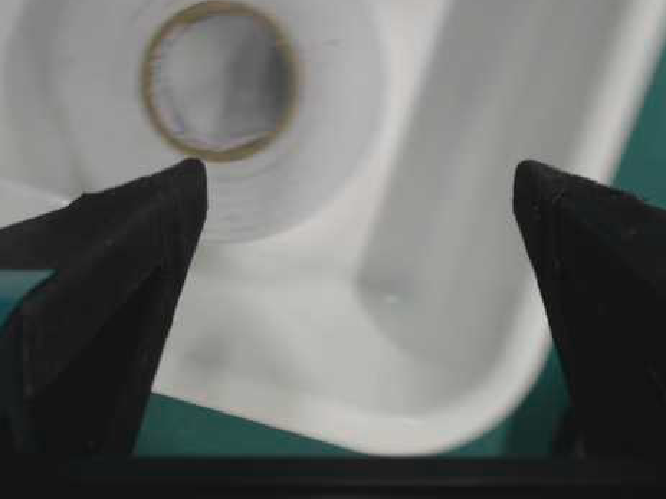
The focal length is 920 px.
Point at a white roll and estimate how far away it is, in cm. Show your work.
Pixel: (164, 71)
Edge pixels: (72, 4), (373, 137)
Apparent span = √((373 - 72)² + (137 - 4)²) = 329 px
Physical span ≈ 7.5 cm
Distance from the camera = focal length × physical span / apparent span = 920 × 7.5 / 329 = 21.0 cm
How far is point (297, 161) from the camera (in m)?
0.213
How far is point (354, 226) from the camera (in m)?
0.234
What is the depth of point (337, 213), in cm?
23.4
